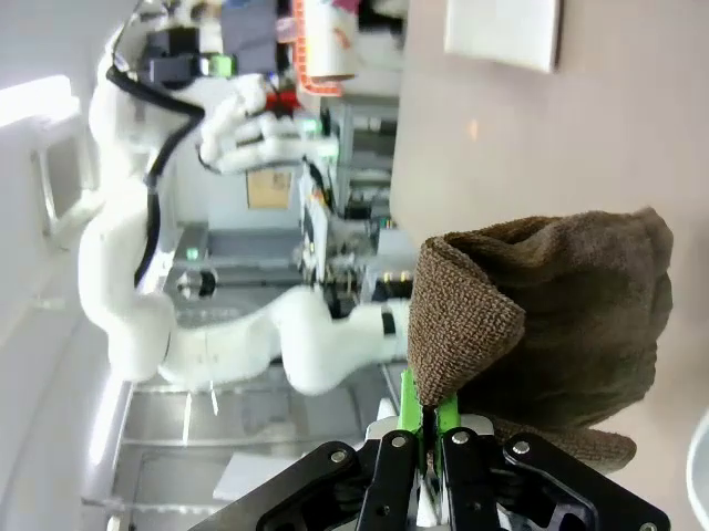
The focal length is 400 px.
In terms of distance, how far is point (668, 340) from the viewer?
0.756 feet

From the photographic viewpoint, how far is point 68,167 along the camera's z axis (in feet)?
7.628

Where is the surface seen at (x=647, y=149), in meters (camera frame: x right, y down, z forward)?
(0.229, -0.098, 0.239)

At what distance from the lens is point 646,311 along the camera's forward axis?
133mm

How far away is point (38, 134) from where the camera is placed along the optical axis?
6.164ft

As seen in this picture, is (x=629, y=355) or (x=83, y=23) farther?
(x=83, y=23)

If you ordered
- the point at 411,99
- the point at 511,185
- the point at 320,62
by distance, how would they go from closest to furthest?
the point at 320,62
the point at 511,185
the point at 411,99

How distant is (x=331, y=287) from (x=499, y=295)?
8.013ft

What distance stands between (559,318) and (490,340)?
0.048 meters

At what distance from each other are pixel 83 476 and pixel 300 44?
297.7cm

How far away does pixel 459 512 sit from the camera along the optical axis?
0.232 ft

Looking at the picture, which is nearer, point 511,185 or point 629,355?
point 629,355

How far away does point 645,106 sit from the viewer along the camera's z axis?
0.232 m

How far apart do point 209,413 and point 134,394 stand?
714 mm

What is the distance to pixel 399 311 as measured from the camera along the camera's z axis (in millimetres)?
766

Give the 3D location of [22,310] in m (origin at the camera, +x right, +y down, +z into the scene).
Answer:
(-1.858, 0.187, 1.766)

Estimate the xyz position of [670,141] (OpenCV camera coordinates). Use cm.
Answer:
(23.5, -10.0, 21.5)

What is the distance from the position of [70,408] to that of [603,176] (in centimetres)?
296.7

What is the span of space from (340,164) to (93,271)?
1596 mm

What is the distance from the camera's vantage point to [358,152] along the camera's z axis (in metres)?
2.218

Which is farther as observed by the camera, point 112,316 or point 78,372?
point 78,372

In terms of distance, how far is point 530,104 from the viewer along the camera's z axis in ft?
1.235

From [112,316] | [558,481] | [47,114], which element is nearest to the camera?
[558,481]
